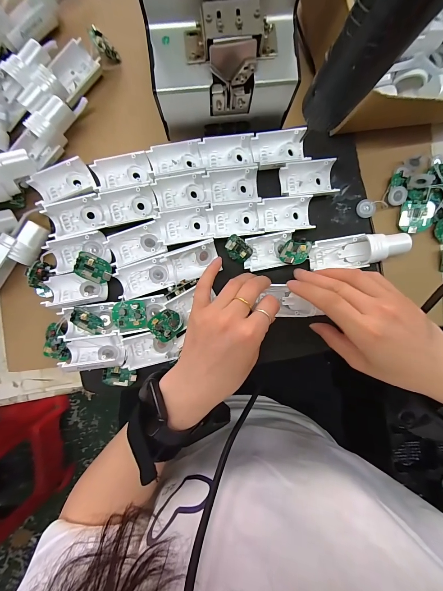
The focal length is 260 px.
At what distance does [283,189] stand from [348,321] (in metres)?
0.160

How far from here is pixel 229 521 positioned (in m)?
0.201

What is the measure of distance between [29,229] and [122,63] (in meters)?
0.215

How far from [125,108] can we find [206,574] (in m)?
0.451

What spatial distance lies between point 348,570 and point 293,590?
4.1 centimetres

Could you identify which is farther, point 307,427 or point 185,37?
point 307,427

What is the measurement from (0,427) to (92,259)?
2.679ft

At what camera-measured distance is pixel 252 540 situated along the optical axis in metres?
0.191

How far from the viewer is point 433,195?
286mm

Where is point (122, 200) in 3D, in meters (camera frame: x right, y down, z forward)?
(-0.107, -0.102, 0.283)

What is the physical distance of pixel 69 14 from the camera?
29.4 cm

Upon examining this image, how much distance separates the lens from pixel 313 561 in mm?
181

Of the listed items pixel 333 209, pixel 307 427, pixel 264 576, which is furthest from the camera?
pixel 307 427

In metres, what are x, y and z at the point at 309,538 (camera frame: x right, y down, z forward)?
(0.066, 0.182, 0.193)

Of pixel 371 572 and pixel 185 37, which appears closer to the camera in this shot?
pixel 371 572

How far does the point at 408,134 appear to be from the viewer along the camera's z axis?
30.2cm

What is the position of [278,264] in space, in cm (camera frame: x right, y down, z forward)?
(6.0, -3.3, 27.6)

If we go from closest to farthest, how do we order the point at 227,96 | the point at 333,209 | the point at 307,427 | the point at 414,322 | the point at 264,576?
the point at 264,576
the point at 414,322
the point at 227,96
the point at 333,209
the point at 307,427

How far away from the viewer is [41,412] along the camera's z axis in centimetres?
86.8

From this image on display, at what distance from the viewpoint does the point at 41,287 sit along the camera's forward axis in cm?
28.3

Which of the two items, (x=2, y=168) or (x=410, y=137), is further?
(x=410, y=137)

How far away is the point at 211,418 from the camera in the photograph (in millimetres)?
262

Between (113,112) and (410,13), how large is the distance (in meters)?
0.304
